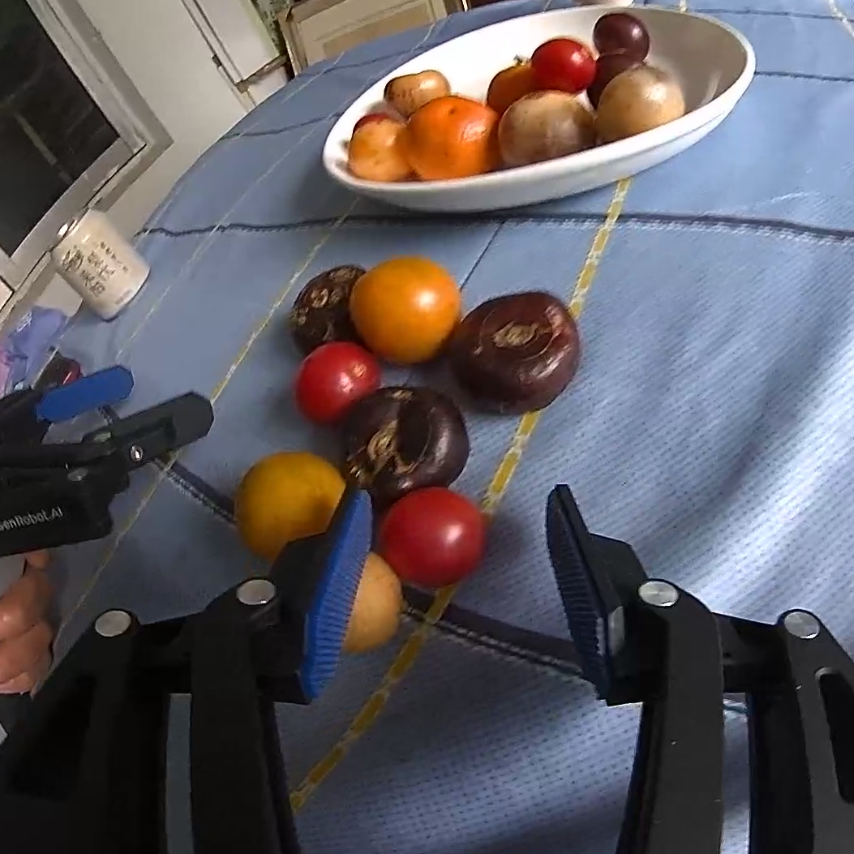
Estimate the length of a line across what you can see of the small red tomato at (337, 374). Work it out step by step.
True size: about 3.1 cm
Endpoints: (298, 407), (367, 351)
Size in the image = sqrt((367 - 298)^2 + (407 - 351)^2) = 89 px
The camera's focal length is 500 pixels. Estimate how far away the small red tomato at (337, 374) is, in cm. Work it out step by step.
Distance from the camera = focal length * true size / size in the image = 500 * 3.1 / 89 = 17.4 cm
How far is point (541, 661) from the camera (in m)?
0.11
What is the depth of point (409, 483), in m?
0.14
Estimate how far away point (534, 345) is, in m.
0.15
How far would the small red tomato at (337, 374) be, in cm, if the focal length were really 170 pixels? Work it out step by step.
Distance from the camera = focal length * true size / size in the image = 170 * 3.1 / 89 = 5.9 cm
